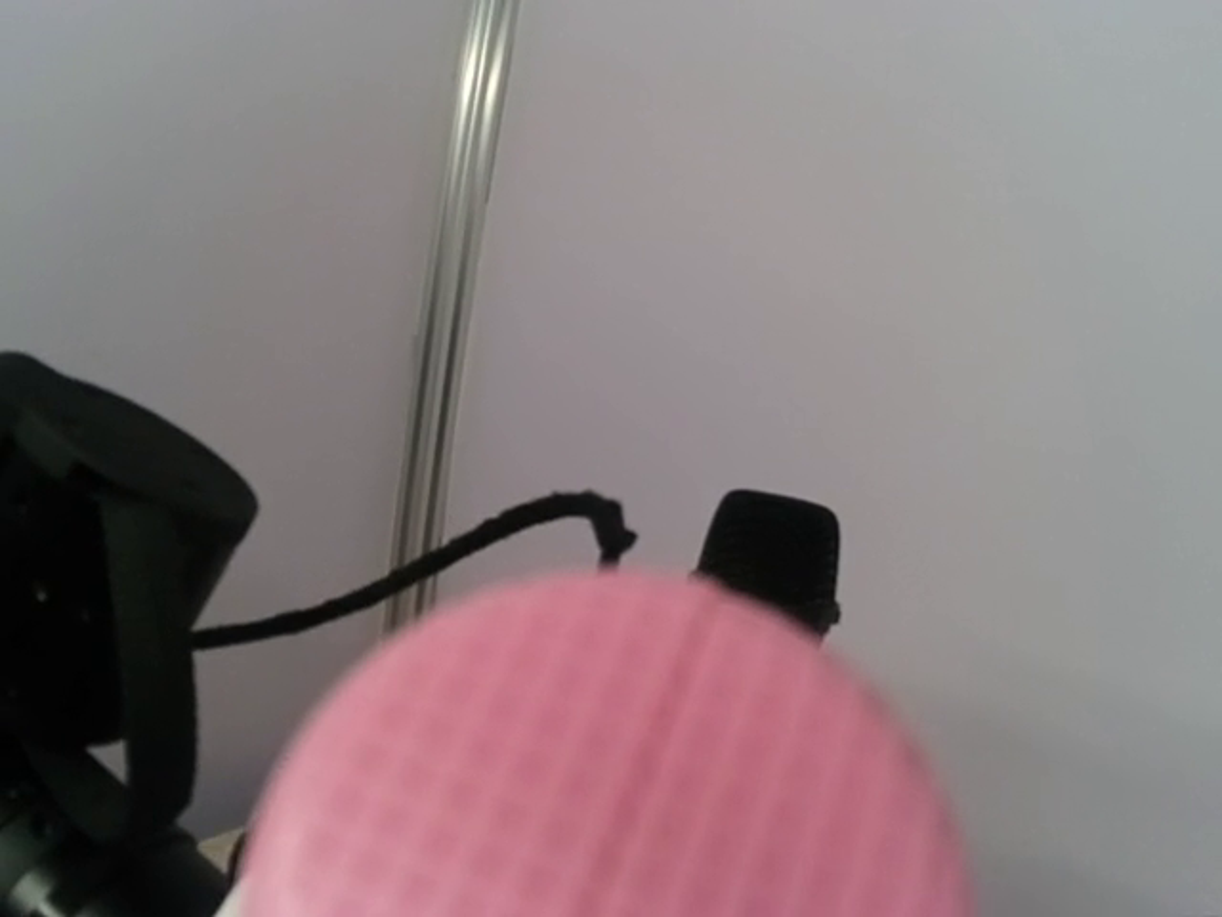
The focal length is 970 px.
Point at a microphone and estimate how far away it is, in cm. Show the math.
Position in the image: (770, 545)
Endpoints: (715, 518), (834, 578)
Span in the image = √((834 − 715)² + (578 − 518)²) = 133 px
Real span ≈ 4.2 cm
Distance from the camera = focal length × real span / span in the image = 970 × 4.2 / 133 = 30.6 cm
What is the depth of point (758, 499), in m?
0.308
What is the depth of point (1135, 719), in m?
0.512
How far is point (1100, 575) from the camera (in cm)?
52.1
